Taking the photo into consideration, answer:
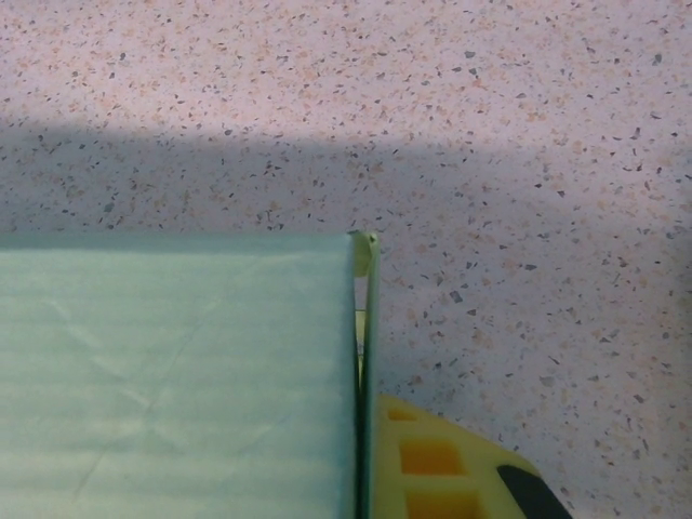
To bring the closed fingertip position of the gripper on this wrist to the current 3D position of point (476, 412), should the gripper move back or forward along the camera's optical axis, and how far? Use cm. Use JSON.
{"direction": "forward", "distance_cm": 4.7}

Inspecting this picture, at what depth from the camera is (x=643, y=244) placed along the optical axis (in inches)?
5.75

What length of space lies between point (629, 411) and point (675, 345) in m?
0.027

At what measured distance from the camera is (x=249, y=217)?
174mm

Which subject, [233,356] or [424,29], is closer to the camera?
[233,356]

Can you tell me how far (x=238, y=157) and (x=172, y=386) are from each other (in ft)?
0.484

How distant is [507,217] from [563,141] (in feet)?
0.127

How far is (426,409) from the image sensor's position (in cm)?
14.2

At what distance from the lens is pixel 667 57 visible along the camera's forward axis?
0.164 m

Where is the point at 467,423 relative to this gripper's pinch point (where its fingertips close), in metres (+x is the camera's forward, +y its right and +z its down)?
(0.046, 0.038, 0.018)

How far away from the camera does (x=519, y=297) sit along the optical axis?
148 millimetres

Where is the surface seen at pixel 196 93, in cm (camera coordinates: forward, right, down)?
(19.8, -7.1, -8.0)

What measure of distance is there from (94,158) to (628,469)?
24.3 cm

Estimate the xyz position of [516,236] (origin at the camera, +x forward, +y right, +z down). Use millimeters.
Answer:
(154, 62, -10)

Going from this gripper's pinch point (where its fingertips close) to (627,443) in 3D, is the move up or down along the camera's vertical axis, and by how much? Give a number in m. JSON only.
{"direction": "down", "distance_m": 0.021}

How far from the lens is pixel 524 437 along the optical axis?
0.135 m

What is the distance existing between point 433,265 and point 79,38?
0.221 m

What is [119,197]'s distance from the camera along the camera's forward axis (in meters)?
0.188

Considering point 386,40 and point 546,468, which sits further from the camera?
point 386,40

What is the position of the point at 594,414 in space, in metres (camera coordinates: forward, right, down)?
(0.134, 0.079, 0.048)

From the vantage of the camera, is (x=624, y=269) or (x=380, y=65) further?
(x=380, y=65)

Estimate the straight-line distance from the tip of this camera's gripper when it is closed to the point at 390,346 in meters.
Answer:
0.059

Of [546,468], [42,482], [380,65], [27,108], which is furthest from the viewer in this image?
[27,108]

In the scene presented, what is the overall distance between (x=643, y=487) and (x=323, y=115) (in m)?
0.174

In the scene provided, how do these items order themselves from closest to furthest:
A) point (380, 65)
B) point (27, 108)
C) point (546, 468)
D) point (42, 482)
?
point (42, 482) → point (546, 468) → point (380, 65) → point (27, 108)

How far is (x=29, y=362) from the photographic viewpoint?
0.053 m

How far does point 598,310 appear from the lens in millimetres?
142
